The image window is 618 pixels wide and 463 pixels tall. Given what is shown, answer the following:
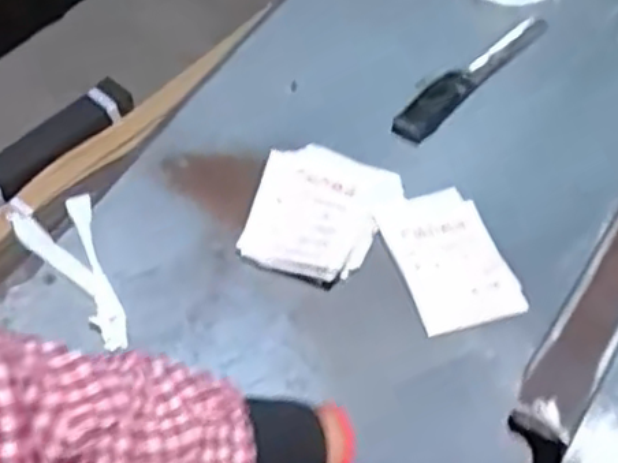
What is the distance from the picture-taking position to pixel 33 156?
5.672ft

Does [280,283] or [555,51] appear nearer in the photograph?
[280,283]

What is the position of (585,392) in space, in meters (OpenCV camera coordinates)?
(0.162, 0.095, 0.532)

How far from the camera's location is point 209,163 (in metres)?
0.726

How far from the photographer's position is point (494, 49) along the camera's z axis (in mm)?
809

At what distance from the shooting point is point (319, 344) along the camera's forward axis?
2.059 feet

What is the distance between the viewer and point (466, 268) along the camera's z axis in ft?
2.160

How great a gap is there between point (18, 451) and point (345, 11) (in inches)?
23.20

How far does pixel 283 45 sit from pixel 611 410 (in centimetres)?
41.7

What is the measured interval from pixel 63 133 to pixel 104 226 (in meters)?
1.133

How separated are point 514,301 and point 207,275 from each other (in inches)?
8.94

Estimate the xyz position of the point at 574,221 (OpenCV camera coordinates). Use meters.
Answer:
(0.208, -0.008, 0.706)

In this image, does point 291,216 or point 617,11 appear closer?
point 291,216

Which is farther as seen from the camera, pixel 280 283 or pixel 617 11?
pixel 617 11

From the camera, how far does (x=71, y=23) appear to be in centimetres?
208.6

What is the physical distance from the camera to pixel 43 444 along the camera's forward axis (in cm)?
34.4

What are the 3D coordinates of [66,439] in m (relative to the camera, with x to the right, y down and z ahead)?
(-0.098, 0.084, 0.345)

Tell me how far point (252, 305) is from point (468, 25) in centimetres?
35.9

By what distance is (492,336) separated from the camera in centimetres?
62.1

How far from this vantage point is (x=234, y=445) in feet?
1.345

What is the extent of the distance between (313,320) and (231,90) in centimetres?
24.9
